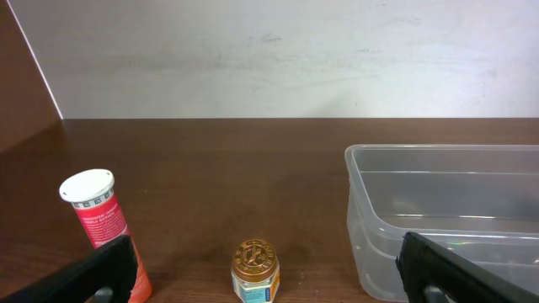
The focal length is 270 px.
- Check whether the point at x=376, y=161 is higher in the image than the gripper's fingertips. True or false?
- True.
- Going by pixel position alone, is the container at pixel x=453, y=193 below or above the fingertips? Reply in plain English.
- The container at pixel x=453, y=193 appears above the fingertips in the frame.
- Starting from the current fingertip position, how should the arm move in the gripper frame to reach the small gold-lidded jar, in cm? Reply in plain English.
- To bring the fingertips to the small gold-lidded jar, the gripper must move 1.3 cm to the left, 11.8 cm down and 10.0 cm forward.
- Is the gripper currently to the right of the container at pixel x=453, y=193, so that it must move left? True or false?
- False.
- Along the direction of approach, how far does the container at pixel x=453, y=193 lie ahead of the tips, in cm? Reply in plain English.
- The forward distance from the fingertips along the gripper's pointing direction to the container at pixel x=453, y=193 is 19.1 cm.
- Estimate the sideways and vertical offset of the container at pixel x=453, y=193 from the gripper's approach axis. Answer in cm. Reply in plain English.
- To line the gripper up with the container at pixel x=453, y=193 in its own frame, it should move 21.3 cm to the right and 10.9 cm down.
